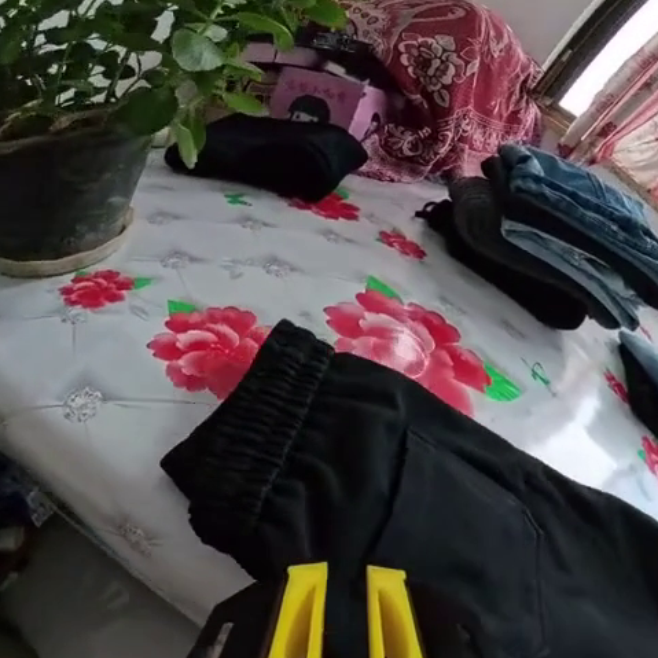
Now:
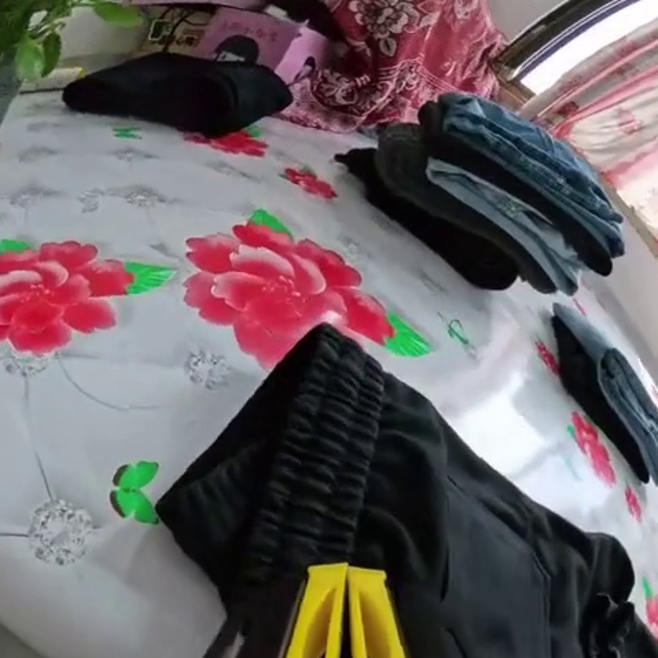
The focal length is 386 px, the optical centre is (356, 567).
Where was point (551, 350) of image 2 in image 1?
[619, 379]
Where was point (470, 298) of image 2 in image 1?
[546, 339]
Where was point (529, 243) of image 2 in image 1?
[593, 287]
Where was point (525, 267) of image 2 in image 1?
[592, 307]
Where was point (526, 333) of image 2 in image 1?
[596, 364]
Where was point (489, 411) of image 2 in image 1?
[567, 439]
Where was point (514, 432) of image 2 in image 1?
[589, 457]
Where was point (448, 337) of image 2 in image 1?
[532, 379]
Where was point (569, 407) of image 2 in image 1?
[638, 431]
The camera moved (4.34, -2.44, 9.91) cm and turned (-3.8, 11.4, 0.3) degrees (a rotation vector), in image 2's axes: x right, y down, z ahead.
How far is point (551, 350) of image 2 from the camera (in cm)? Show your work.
Same point in image 1: (619, 379)
Lens distortion: too large to triangulate
Depth ≈ 67.4 cm
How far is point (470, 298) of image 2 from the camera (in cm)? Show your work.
Same point in image 1: (546, 339)
Lens distortion: too large to triangulate
Depth ≈ 53.1 cm
